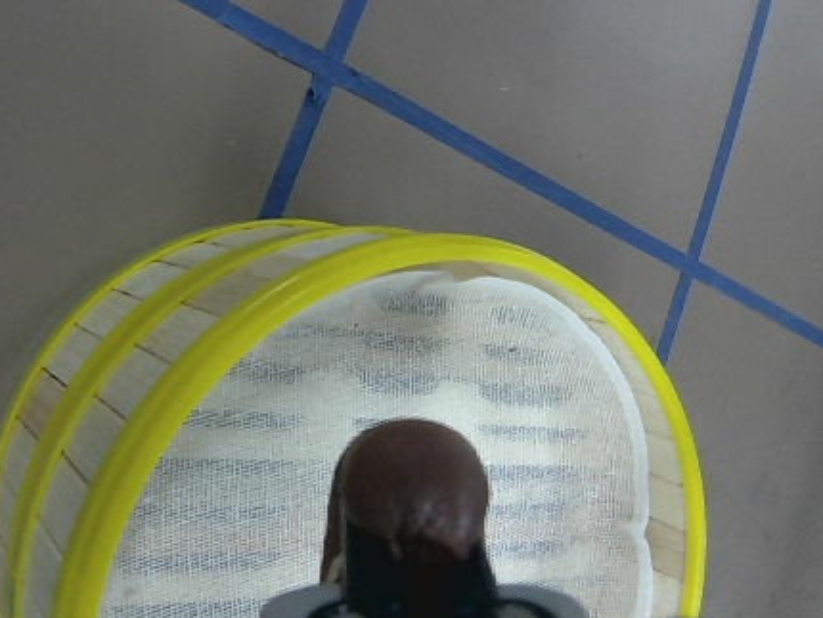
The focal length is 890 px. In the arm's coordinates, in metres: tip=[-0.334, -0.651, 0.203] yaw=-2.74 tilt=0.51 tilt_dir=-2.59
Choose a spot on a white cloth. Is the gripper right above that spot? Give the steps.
White cloth: pixel (485, 345)
Going straight down, the gripper lands at: (199, 422)
Gap right in the image ≈ 0.104 m
Gap up in the image ≈ 0.013 m
Image right, in the arm's axes = (cos(yaw), sin(yaw)) = (cos(-2.74), sin(-2.74)) = (-0.920, -0.391)
Image up, in the arm's axes = (-sin(yaw), cos(yaw)) = (0.391, -0.920)
Move = gap right × image right + gap up × image up = 0.104 × (-0.920, -0.391) + 0.013 × (0.391, -0.920) = (-0.091, -0.053) m
New position = tip + move = (-0.334, -0.651) + (-0.091, -0.053) = (-0.425, -0.704) m
Distance to move = √((-0.091)² + (-0.053)²) = 0.105 m
Lined up (within 0.02 m)? 0.105 ≥ 0.02, so no
